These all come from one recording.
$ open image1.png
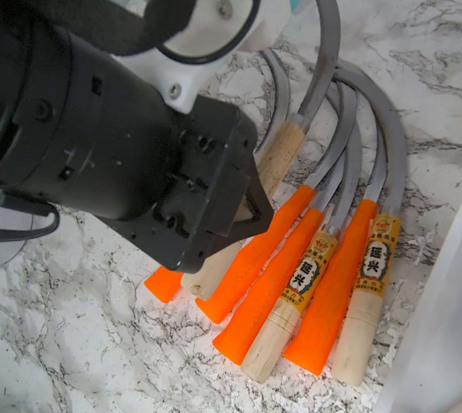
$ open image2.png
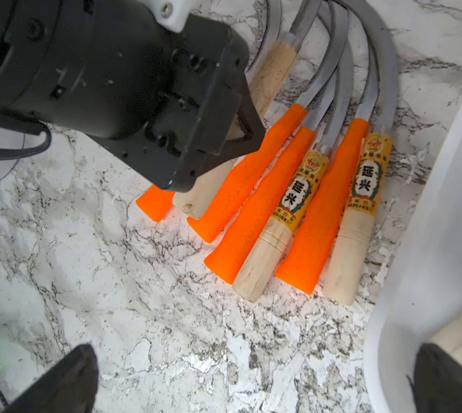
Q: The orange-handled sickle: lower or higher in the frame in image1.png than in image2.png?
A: lower
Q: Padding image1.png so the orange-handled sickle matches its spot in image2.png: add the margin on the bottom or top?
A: bottom
